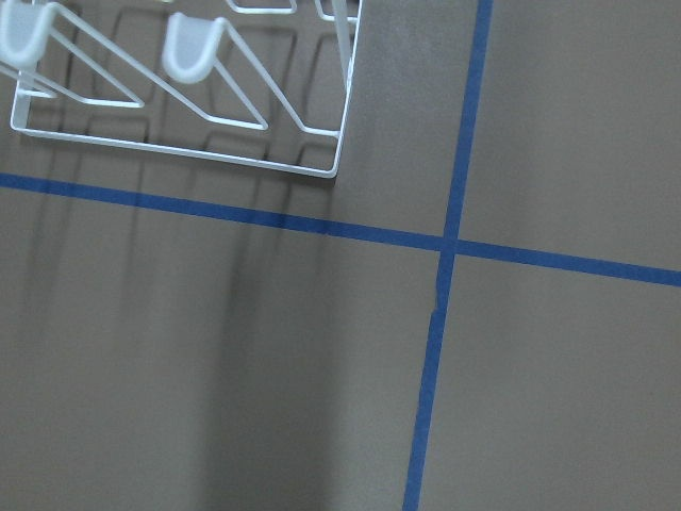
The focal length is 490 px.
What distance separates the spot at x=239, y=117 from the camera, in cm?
34.3
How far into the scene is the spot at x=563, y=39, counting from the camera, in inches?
13.1
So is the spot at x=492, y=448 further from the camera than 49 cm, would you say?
No
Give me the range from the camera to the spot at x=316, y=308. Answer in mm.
333
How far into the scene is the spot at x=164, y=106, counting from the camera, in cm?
34.6
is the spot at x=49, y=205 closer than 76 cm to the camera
Yes
